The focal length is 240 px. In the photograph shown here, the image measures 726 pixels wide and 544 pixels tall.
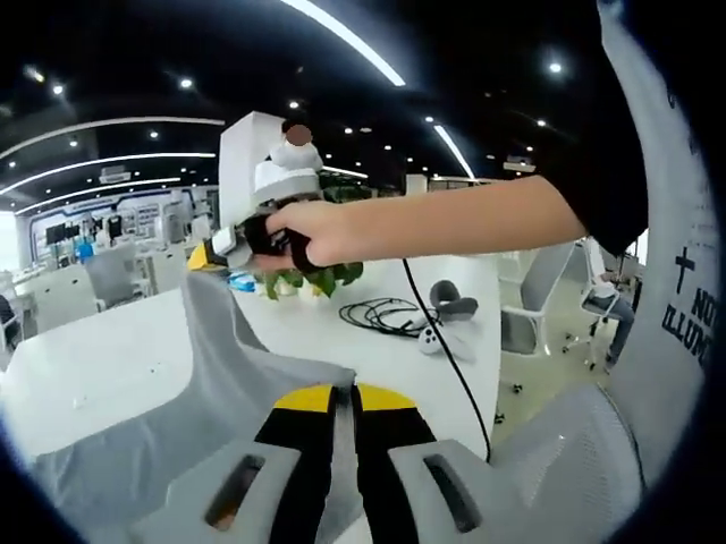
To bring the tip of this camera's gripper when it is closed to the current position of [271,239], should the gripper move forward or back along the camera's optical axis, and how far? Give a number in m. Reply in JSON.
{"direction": "forward", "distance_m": 0.116}

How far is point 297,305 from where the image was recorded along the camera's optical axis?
76.1 centimetres

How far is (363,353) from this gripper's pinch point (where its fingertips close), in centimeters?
40.2

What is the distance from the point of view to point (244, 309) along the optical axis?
70.6cm

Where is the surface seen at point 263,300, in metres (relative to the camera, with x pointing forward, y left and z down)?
(0.781, 0.312, 0.087)

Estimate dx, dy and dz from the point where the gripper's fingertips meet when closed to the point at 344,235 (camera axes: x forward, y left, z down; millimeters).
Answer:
(72, 6, -84)

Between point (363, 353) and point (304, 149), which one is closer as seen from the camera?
point (304, 149)

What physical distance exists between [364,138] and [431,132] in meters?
1.357

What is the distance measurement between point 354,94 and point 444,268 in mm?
3098

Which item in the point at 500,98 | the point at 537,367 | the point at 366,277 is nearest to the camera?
the point at 366,277

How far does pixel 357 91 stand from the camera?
2.743 meters

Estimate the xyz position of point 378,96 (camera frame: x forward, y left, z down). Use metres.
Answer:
(2.884, -0.354, -2.700)

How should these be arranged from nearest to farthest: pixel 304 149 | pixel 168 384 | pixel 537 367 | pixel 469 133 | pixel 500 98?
pixel 304 149, pixel 168 384, pixel 537 367, pixel 500 98, pixel 469 133

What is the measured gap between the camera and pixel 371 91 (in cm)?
273.4

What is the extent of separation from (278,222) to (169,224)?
352.4 centimetres

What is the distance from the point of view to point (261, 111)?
2978 millimetres

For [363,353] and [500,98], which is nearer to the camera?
[363,353]

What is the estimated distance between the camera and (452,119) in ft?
10.847

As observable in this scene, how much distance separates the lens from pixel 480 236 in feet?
0.563

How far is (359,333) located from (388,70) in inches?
106.14

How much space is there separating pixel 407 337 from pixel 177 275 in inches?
102.59

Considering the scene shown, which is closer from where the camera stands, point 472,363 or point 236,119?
point 472,363

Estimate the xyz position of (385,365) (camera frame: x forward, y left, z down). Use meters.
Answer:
(0.464, -0.061, 0.183)

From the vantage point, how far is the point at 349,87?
265.2 cm

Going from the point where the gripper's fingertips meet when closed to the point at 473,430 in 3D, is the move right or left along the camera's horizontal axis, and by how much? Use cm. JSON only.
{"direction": "right", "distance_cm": 18.4}

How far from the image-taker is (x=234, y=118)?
9.772 ft

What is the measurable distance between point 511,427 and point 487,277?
0.964 meters
